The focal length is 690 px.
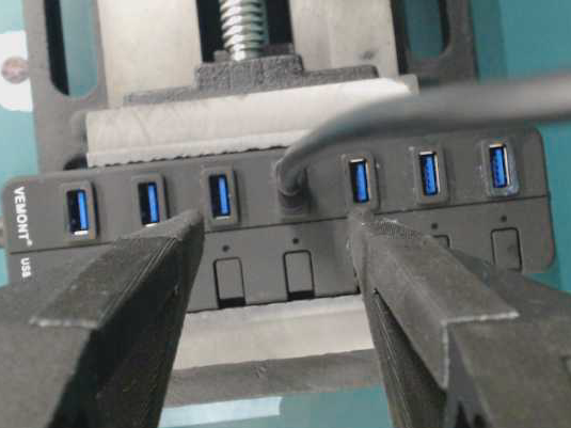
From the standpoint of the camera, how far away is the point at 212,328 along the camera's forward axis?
207 millimetres

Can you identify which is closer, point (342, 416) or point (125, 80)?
point (125, 80)

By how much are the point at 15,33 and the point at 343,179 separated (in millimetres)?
145

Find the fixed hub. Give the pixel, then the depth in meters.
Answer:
(273, 228), 0.207 meters

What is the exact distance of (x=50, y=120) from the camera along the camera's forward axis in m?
0.253

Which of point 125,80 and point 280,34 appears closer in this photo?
point 125,80

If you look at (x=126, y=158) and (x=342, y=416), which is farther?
(x=342, y=416)

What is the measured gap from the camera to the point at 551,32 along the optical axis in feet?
0.868

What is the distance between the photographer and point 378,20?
0.235m

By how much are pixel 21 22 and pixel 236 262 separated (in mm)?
135

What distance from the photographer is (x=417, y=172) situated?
0.208 m

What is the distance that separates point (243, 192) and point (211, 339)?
0.148 ft

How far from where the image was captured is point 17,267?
0.206m

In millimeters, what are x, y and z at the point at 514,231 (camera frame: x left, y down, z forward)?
(-69, 5, 208)

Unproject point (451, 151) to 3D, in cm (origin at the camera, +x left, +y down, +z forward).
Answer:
(-5.0, -1.9, 20.9)

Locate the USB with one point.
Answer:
(291, 185)

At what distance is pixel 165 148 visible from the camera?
21.0cm

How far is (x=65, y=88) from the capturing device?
262mm

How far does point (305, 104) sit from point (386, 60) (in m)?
0.042
